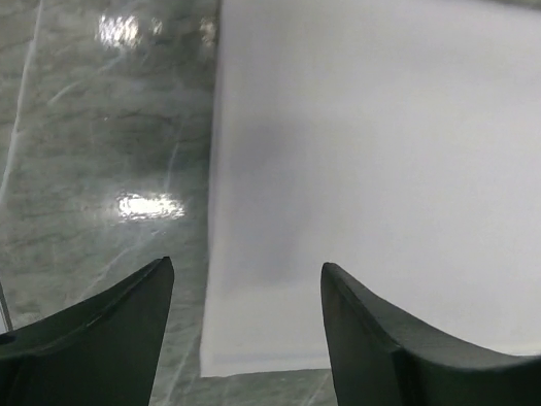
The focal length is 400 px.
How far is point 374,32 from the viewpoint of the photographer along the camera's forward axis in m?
0.216

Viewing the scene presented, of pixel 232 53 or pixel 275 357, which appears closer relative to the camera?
pixel 232 53

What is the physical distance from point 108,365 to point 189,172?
14.3cm

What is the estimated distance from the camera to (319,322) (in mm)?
276

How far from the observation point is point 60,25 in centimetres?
18.4

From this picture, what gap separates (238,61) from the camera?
207 mm

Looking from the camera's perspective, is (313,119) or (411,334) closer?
(411,334)

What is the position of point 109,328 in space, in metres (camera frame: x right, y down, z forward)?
(-0.036, 0.028, 0.088)

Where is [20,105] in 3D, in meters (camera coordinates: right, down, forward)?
(-0.120, -0.047, 0.191)

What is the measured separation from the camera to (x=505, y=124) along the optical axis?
25.3 cm

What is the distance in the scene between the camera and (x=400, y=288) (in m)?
0.280

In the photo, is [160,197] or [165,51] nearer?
[165,51]

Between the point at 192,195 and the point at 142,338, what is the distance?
121mm

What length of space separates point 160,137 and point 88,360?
0.150 metres

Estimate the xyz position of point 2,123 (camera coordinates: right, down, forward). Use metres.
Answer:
(-0.129, -0.039, 0.192)

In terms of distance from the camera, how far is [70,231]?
216mm

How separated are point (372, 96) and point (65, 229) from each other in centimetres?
18.4

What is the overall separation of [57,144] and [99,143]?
0.020 meters

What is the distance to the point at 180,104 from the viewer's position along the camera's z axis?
0.681ft

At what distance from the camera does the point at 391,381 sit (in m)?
0.068

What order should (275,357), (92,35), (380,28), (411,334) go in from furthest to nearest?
(275,357), (380,28), (92,35), (411,334)

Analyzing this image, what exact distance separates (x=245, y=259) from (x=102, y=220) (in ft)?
0.280

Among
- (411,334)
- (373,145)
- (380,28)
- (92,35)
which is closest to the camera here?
(411,334)
